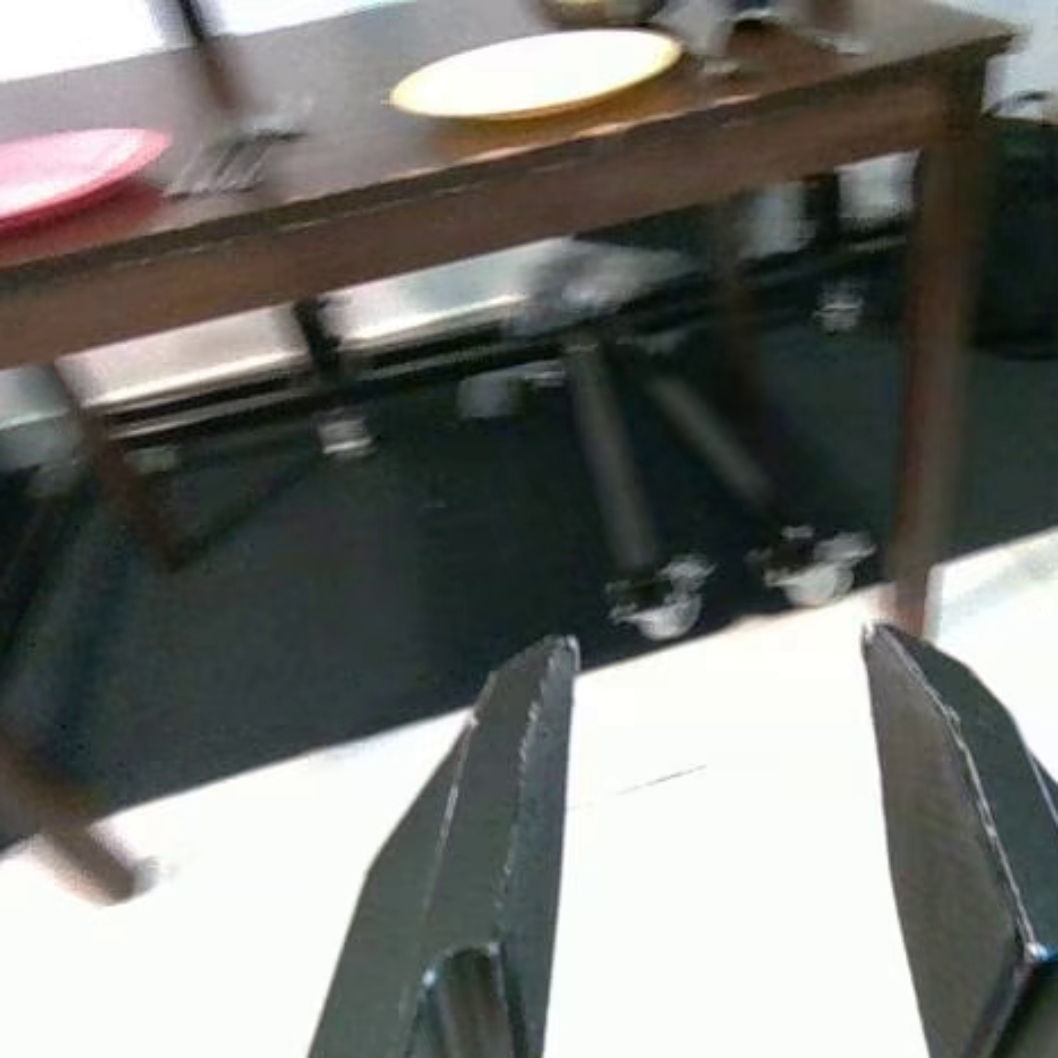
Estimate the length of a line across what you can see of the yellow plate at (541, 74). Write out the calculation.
True span ≈ 23.7 cm
Edges: (390, 100), (680, 51)
Apparent span = √((680 - 390)² + (100 - 51)²) = 294 px
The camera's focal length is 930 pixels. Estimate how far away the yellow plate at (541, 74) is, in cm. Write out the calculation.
Depth = focal length · true span / apparent span = 930 · 23.7 / 294 = 75.0 cm
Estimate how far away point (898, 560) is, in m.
0.998
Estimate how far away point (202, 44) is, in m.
1.028
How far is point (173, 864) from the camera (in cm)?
98.3
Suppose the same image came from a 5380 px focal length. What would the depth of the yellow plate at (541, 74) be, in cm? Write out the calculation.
Depth = focal length · true span / apparent span = 5380 · 23.7 / 294 = 433.7 cm
